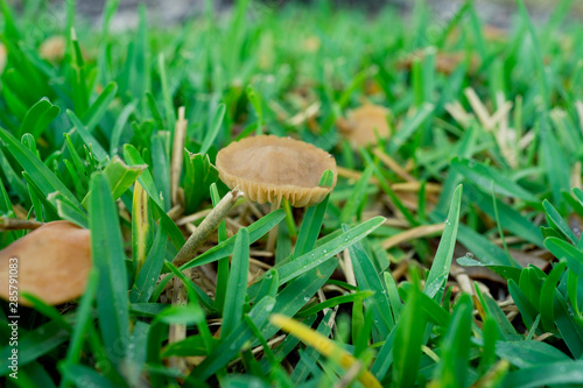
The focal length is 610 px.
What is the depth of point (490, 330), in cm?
12.7
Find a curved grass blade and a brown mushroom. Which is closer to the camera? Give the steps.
Curved grass blade: at (110, 268), depth ≈ 13.0 cm
Brown mushroom: at (275, 169), depth ≈ 16.1 cm
Compare the depths: 13.0 < 16.1
Answer: curved grass blade
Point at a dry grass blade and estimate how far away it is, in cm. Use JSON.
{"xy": [413, 234], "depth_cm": 18.5}
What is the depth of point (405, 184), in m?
0.210
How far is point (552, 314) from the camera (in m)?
0.146
